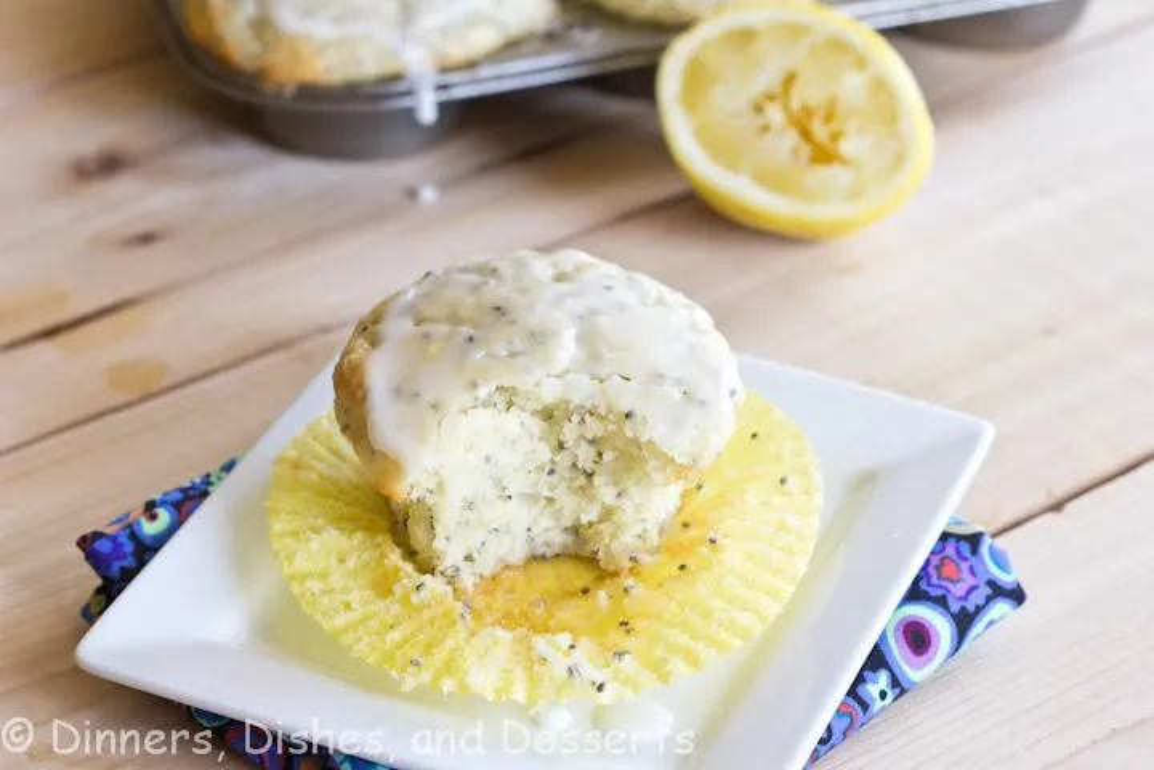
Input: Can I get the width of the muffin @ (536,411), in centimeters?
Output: about 8.0cm
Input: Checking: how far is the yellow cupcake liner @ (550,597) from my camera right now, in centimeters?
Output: about 45.7cm
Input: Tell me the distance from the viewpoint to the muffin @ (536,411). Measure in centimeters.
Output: about 45.0cm
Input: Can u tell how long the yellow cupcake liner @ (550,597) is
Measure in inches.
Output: about 4.0in
